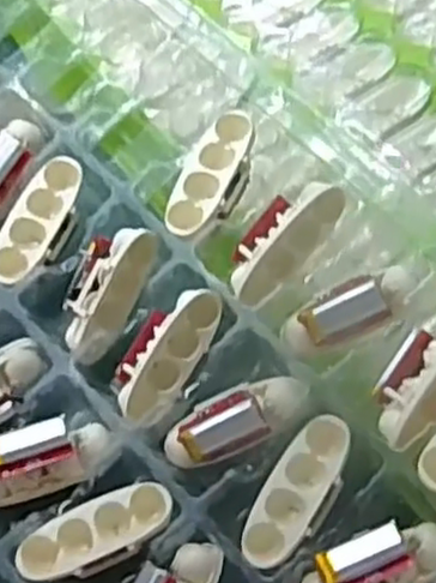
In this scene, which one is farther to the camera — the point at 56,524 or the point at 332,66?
the point at 332,66

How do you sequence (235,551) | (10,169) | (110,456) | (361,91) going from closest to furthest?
(235,551), (110,456), (10,169), (361,91)

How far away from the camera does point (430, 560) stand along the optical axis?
0.314m

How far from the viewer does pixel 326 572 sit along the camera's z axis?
310mm

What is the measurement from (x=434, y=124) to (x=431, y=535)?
23.9 centimetres

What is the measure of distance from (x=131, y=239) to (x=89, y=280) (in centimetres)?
2.6

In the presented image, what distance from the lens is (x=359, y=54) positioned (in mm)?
493

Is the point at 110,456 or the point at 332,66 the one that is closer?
the point at 110,456

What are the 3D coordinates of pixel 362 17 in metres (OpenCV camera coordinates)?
(0.085, -0.158, 0.509)

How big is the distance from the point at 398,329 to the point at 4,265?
0.183 metres

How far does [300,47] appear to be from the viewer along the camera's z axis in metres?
0.499

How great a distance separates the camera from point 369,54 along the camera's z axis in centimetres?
49.2

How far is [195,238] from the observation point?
0.378 metres

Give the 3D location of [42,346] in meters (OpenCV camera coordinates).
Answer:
(-0.077, 0.025, 0.377)

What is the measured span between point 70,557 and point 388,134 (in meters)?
0.276

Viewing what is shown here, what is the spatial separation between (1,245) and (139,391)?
98mm

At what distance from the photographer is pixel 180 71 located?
1.429 feet

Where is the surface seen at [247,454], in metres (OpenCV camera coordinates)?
(0.013, 0.069, 0.352)

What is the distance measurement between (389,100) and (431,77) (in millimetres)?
27

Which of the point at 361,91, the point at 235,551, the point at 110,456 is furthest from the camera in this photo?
the point at 361,91

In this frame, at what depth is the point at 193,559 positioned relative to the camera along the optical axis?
332mm

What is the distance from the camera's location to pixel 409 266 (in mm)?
359

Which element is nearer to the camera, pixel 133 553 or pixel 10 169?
pixel 133 553
